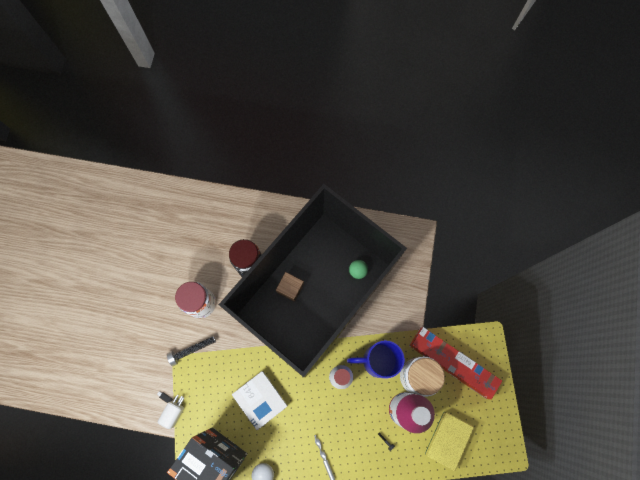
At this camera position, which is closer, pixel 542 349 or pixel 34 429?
pixel 542 349

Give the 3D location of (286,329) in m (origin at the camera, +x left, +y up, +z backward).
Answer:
(0.070, -0.187, -1.106)

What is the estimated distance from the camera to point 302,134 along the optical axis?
6.770 feet

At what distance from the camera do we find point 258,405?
1043mm

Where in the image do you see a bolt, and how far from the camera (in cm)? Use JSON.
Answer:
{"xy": [188, 351], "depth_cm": 107.6}

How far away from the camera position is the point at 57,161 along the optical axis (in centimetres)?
120.2

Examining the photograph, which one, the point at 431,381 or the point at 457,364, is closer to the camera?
the point at 431,381

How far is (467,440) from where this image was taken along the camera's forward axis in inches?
40.54

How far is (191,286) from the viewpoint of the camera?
1027mm

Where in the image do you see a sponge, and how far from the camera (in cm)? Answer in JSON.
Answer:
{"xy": [449, 441], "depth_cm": 102.9}

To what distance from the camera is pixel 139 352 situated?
1097 mm

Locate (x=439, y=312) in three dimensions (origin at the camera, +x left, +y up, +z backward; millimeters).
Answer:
(-428, -259, -1893)

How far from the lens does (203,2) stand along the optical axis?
2.212 m

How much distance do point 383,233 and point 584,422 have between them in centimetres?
53.0

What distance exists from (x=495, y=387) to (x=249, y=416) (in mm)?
488

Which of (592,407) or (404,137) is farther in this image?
(404,137)

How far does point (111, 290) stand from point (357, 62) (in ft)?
4.719

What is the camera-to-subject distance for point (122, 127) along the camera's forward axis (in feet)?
6.786

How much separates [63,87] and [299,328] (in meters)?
1.612
